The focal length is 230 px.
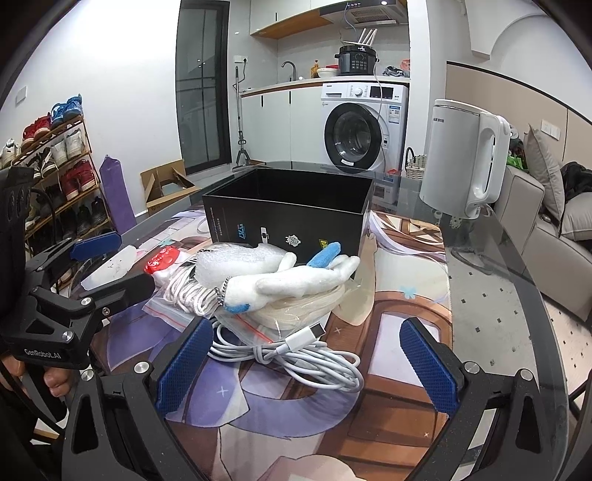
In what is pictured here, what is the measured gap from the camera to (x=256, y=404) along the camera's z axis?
0.125m

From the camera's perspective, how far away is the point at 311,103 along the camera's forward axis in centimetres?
147.6

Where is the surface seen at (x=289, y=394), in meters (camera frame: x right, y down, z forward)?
(-0.011, 0.093, 0.133)

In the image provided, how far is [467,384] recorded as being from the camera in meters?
0.053

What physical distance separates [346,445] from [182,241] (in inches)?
12.23

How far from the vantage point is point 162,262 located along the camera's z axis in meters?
0.215

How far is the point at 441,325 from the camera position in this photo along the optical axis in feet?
0.568

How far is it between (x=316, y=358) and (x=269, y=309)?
0.048 m

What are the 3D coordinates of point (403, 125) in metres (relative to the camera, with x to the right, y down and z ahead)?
(0.580, -0.782, 1.108)

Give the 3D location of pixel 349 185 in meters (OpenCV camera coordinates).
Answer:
(0.057, -0.094, 0.290)

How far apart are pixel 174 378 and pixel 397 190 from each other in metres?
0.521

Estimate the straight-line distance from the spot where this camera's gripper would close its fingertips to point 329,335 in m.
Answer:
0.054

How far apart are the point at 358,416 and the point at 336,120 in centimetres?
157.6

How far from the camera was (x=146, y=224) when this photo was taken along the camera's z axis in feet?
1.177

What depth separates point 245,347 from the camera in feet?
0.463

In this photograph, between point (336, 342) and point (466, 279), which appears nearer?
point (336, 342)

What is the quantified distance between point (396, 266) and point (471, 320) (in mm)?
107

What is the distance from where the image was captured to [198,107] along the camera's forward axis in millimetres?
1749

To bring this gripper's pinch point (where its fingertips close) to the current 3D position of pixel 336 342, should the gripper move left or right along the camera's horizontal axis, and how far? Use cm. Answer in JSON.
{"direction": "right", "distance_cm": 2.2}

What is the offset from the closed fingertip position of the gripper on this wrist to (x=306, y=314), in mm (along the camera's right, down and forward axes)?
(-1, 5, 31)

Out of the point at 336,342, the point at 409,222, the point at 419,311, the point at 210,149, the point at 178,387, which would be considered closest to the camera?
the point at 178,387

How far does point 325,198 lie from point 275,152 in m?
1.985

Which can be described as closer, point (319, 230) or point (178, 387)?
point (178, 387)

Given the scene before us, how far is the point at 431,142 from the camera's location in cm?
36.5

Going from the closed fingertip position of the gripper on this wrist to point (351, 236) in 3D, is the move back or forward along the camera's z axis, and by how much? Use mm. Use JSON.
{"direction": "forward", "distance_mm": 72}

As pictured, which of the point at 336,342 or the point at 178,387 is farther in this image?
the point at 336,342

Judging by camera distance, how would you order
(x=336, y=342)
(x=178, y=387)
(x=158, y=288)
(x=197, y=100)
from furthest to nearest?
(x=197, y=100)
(x=158, y=288)
(x=336, y=342)
(x=178, y=387)
